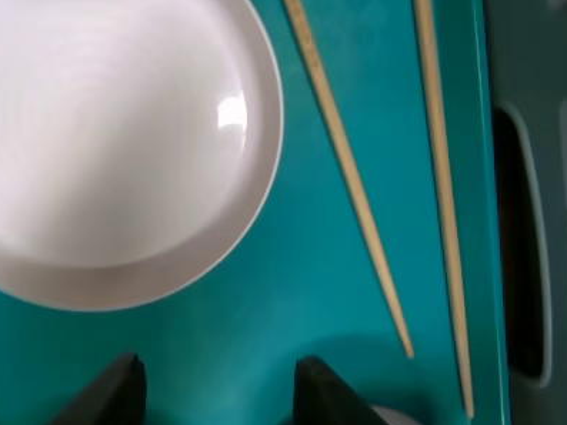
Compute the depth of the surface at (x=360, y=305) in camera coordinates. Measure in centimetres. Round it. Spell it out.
Twenty-seven centimetres
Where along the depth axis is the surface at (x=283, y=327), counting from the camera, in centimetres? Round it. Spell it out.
Twenty-six centimetres
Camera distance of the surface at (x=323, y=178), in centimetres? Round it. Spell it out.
Twenty-five centimetres
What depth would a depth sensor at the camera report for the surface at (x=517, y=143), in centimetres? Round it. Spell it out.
Twenty-four centimetres
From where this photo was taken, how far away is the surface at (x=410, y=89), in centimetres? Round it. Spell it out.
Twenty-five centimetres
